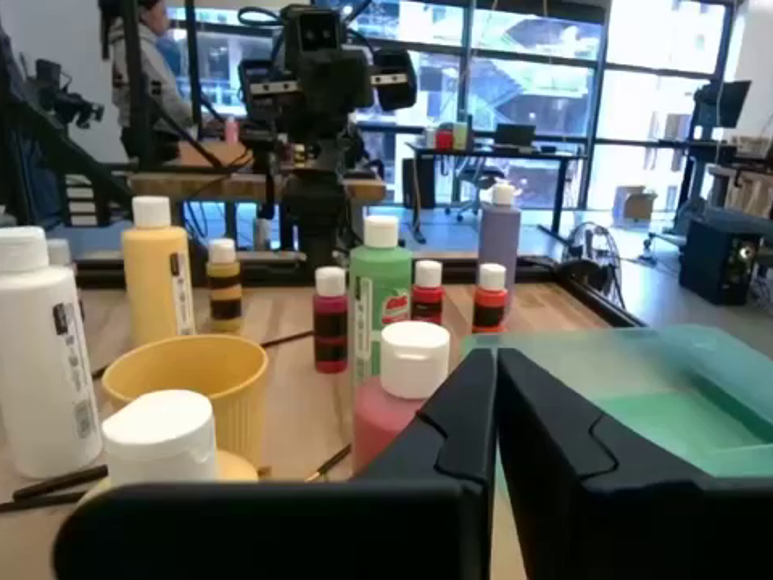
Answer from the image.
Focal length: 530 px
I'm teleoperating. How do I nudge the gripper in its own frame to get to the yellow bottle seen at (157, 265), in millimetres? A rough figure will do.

left: 258, then down: 81, then forward: 311

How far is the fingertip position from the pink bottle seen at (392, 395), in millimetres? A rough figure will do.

105

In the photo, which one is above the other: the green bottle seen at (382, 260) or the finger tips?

The green bottle seen at (382, 260)

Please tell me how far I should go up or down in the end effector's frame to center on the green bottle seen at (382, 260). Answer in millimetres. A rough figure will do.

down: 71

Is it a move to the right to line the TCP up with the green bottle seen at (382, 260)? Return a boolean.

False

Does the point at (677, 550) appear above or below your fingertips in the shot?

Below

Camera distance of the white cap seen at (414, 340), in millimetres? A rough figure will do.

201

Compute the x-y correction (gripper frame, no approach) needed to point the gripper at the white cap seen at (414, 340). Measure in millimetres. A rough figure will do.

left: 27, then down: 35

